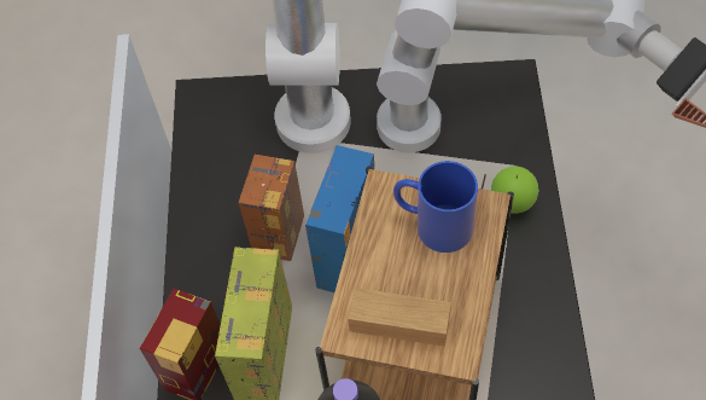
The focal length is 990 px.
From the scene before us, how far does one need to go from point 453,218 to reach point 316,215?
25.8 cm

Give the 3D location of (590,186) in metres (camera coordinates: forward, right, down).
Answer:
(2.629, 0.640, -0.036)

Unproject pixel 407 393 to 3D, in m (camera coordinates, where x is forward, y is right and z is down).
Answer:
(1.505, 0.083, 0.296)

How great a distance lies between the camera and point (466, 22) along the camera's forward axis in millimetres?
1507

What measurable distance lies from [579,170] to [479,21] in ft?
4.05

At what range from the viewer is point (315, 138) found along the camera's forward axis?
1740 mm

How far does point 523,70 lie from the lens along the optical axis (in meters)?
1.84

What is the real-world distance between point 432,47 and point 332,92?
0.33 m

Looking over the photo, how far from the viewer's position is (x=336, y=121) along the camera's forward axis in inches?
69.17

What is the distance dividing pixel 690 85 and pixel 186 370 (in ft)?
2.96

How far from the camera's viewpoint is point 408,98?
163.3 cm

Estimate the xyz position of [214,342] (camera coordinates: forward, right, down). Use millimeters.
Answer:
(1509, -210, 216)

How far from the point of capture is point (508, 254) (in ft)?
5.38

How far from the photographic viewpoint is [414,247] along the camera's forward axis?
4.455ft

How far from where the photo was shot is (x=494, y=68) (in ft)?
6.07

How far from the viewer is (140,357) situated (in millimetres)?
1699
